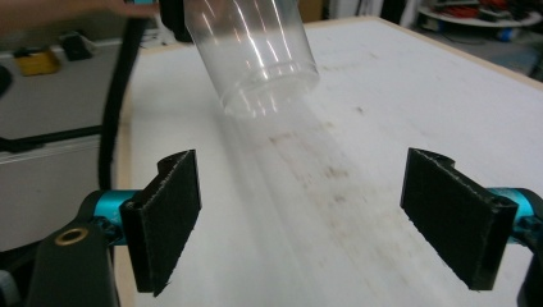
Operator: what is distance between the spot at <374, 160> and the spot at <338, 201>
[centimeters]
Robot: approx. 6.5 centimetres
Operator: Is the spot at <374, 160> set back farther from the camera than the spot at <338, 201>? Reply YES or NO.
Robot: YES
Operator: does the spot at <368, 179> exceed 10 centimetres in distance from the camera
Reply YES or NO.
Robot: YES
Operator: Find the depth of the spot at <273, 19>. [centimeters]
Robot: approx. 13.8 centimetres
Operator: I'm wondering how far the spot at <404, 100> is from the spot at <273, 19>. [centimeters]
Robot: approx. 26.8 centimetres
